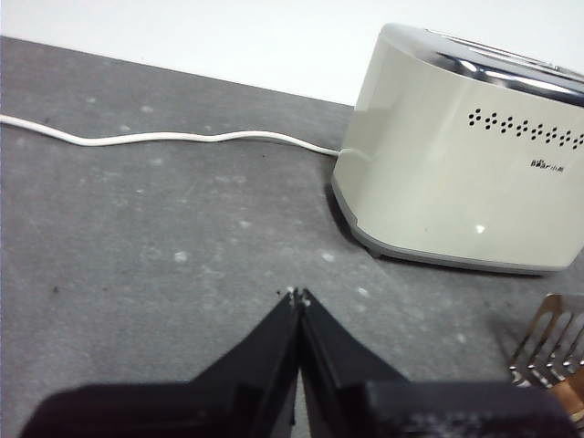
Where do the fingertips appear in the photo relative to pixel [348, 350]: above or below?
above

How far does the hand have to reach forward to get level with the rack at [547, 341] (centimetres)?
approx. 17.1 cm

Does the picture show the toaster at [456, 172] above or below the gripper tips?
above

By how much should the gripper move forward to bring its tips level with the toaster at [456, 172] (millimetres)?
approx. 196 mm

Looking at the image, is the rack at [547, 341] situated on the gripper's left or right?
right

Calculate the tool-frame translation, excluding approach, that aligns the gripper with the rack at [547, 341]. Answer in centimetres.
right by 20.5 cm, down by 14.3 cm

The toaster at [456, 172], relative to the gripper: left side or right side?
right

